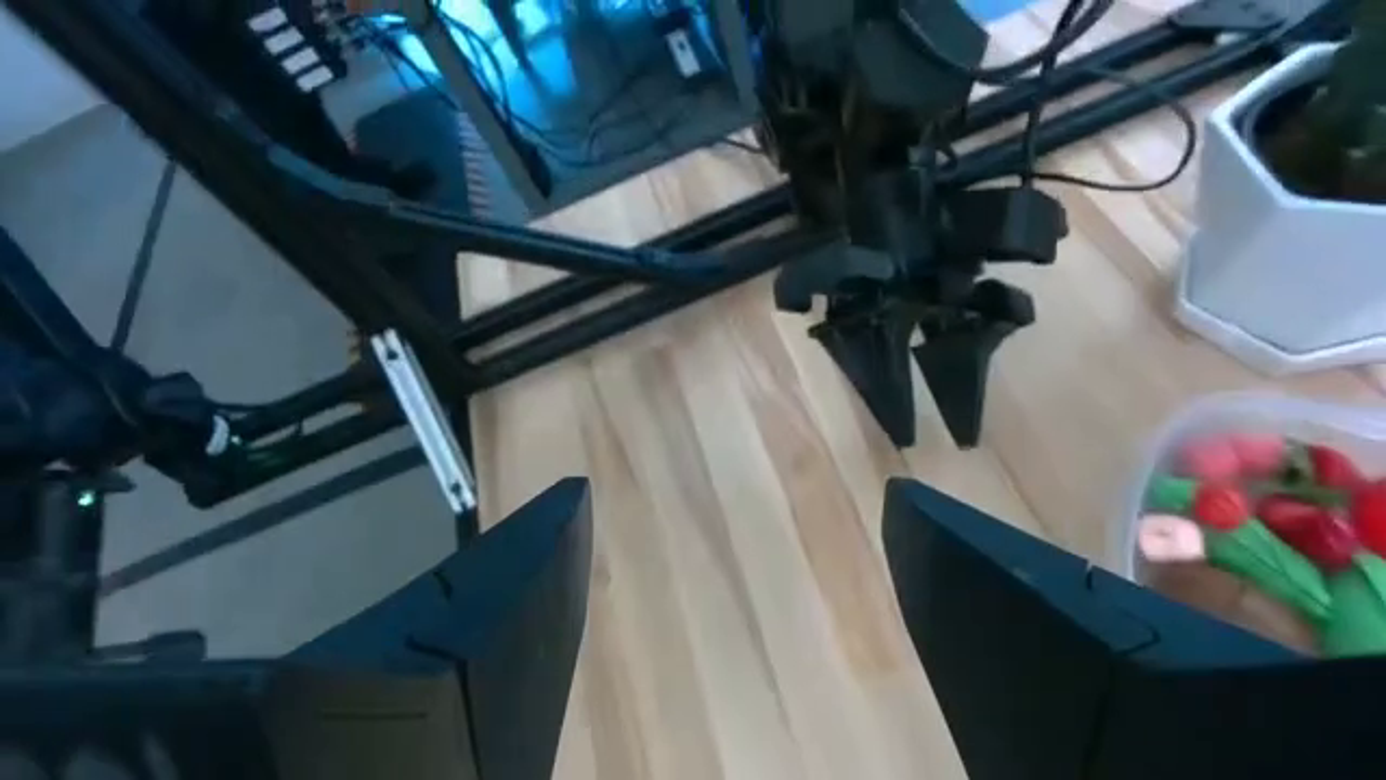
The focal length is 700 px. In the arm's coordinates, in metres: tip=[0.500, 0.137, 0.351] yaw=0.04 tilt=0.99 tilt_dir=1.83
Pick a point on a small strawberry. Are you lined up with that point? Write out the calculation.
Small strawberry: pixel (1220, 501)
Going straight down, the gripper lands at: (906, 763)
Gap right in the picture ~ 0.183 m
Gap up in the picture ~ 0.113 m
Picture right, in the arm's axes = (cos(yaw), sin(yaw)) = (cos(0.04), sin(0.04)) = (0.999, 0.040)
Picture up, in the arm's axes = (-sin(yaw), cos(yaw)) = (-0.040, 0.999)
Move = gap right * picture right + gap up * picture up = 0.183 * (0.999, 0.040) + 0.113 * (-0.040, 0.999) = (0.178, 0.120) m
Target = tip + move = (0.500, 0.137) + (0.178, 0.120) = (0.678, 0.257) m
Length of the move = sqrt(0.178**2 + 0.120**2) = 0.215 m
Lined up (within 0.02 m)? 0.215 >= 0.02, so no
